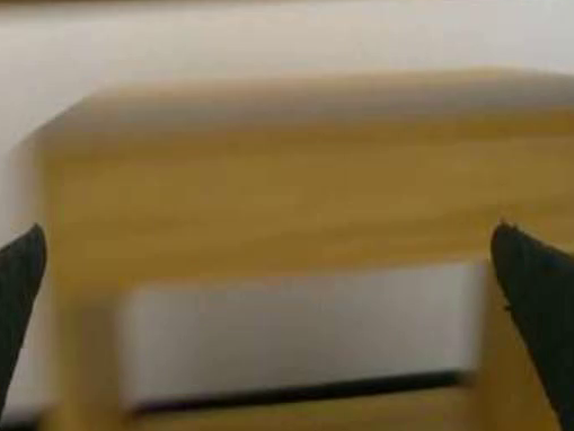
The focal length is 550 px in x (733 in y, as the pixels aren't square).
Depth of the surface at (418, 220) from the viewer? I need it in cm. about 42.4 centimeters
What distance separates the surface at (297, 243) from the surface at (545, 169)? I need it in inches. about 7.4 inches
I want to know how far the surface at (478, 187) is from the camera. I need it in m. about 0.424 meters
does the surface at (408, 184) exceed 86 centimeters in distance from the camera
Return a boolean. false
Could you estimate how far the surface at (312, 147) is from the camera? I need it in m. about 0.409 meters
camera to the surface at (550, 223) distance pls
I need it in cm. about 43.2 centimeters
